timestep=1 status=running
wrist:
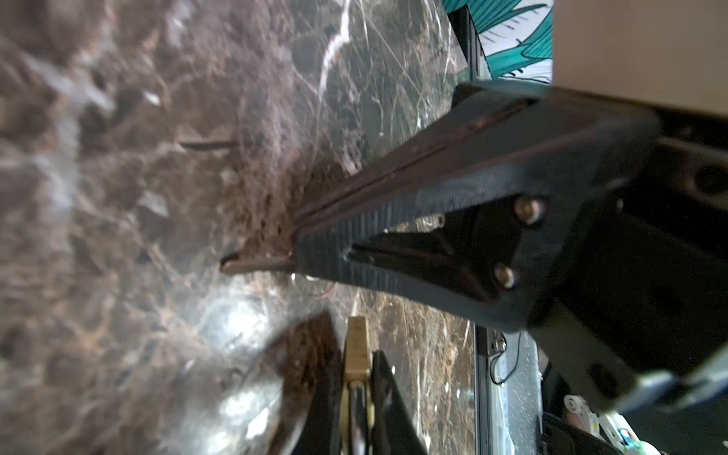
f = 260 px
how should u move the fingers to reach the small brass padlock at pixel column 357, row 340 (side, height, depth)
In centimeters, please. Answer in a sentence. To land the fingertips on the small brass padlock at pixel column 357, row 340, translate the gripper 0.1 centimetres right, 1.4 centimetres up and 0.0 centimetres back.
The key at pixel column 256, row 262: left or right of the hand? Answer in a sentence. For alignment with the key at pixel column 256, row 262, the direction of travel is left.
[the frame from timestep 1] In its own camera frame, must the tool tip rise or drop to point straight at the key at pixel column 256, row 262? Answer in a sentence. Judging by the wrist camera, the tool tip reaches alignment with the key at pixel column 256, row 262 by moving up.
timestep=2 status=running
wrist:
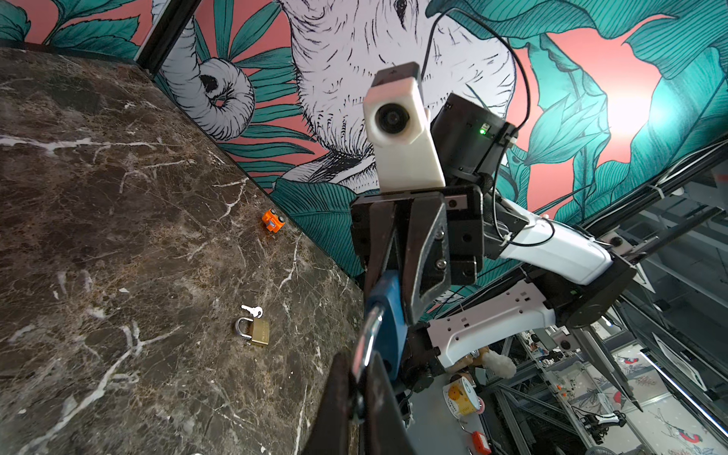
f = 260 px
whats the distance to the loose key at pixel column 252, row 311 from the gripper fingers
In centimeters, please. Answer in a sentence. The gap from the gripper tips to the loose key at pixel column 252, row 311 is around 34.2 centimetres.
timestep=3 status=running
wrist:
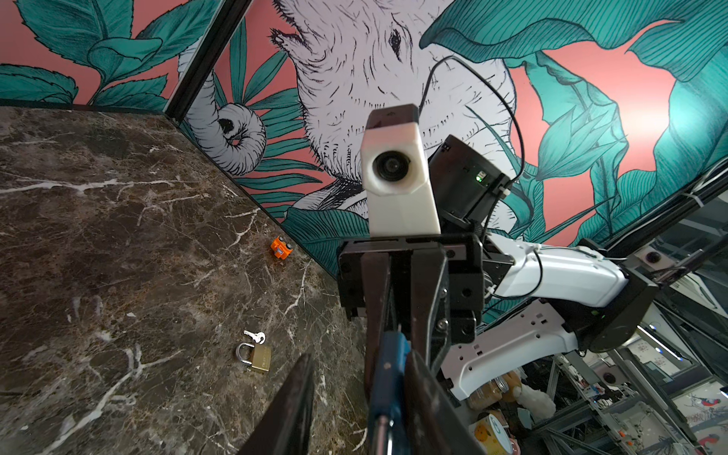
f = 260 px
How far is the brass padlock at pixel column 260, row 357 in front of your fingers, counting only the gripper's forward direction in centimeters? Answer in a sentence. The forward distance from the fingertips along the approach axis to the brass padlock at pixel column 260, row 357 is 18.7 centimetres.
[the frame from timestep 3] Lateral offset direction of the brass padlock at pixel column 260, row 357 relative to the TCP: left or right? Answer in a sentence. Relative to the gripper, the brass padlock at pixel column 260, row 357 is on the left.
